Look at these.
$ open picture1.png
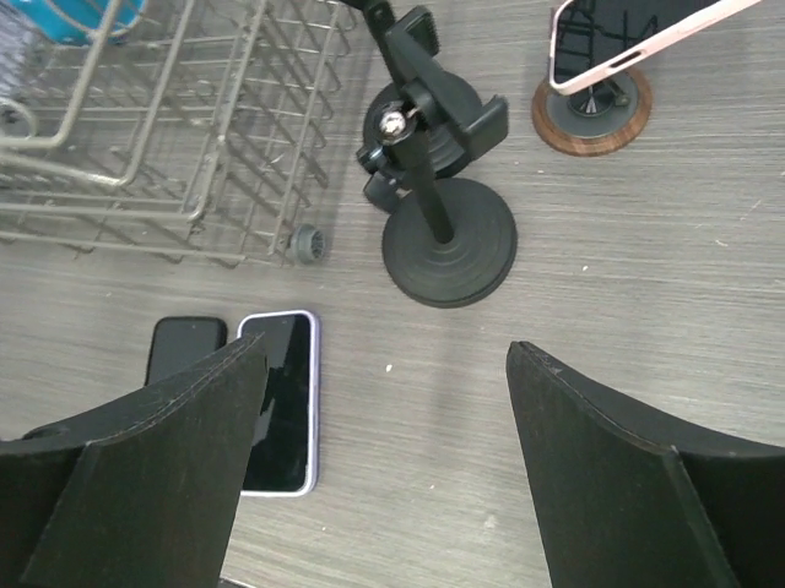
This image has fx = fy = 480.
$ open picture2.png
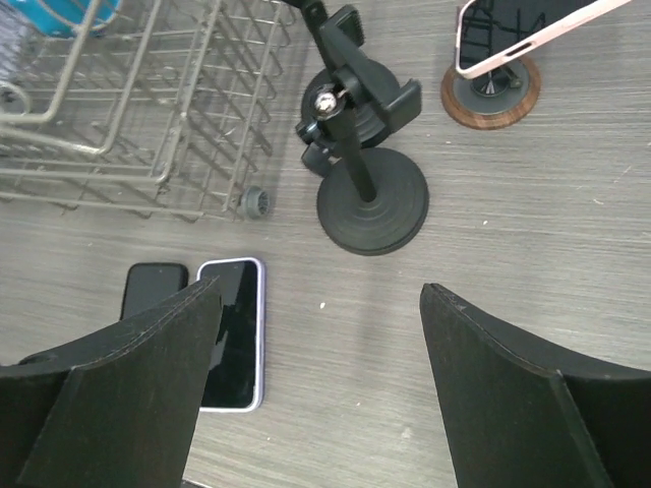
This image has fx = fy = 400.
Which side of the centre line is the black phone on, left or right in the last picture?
left

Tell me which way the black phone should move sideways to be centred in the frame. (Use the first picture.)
right

